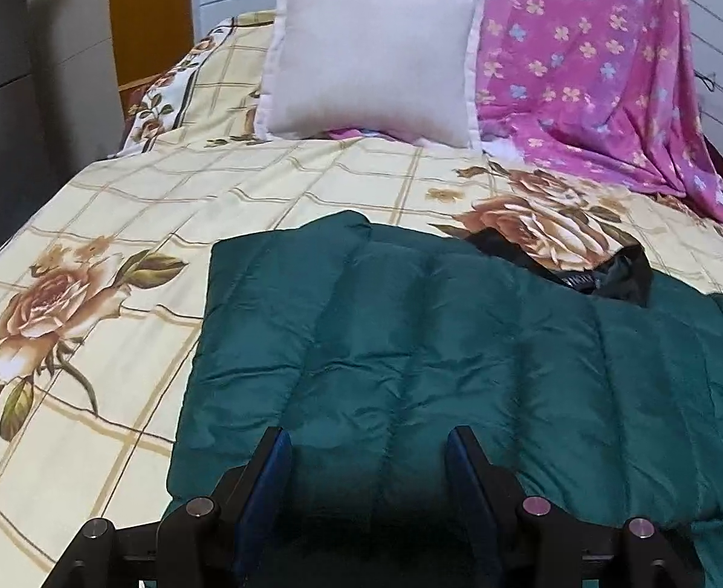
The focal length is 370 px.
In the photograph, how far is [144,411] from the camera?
0.188 meters

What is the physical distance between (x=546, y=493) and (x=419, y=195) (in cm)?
35.0

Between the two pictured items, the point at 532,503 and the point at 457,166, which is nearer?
the point at 532,503

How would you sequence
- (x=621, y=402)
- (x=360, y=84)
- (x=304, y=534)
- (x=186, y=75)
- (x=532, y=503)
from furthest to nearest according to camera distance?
(x=186, y=75) > (x=360, y=84) > (x=621, y=402) > (x=304, y=534) > (x=532, y=503)

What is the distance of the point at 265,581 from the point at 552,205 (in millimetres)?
471

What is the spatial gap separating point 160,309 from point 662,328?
13.85 inches

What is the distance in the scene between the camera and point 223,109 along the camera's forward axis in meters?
0.672

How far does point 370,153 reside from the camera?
1.665 feet

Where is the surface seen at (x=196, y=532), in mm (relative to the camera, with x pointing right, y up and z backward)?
(-35, -48, -60)

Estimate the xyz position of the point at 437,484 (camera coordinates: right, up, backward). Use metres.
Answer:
(0.027, -0.066, -0.116)

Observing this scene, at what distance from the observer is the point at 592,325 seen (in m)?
0.172

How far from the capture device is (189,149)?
571 millimetres

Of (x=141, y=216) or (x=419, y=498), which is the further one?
(x=141, y=216)

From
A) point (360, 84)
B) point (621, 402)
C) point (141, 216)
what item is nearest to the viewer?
point (621, 402)

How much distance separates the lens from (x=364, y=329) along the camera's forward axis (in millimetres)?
169

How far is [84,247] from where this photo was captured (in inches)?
13.48

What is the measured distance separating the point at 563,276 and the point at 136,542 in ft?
0.943

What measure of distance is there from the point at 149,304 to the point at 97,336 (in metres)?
0.051

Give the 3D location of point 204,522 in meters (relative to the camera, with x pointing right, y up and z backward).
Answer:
(-0.034, -0.048, -0.063)

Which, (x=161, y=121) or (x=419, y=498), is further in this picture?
(x=161, y=121)

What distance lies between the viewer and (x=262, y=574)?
0.099 metres

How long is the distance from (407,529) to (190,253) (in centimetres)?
29.1

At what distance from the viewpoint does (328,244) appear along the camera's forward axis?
8.75 inches
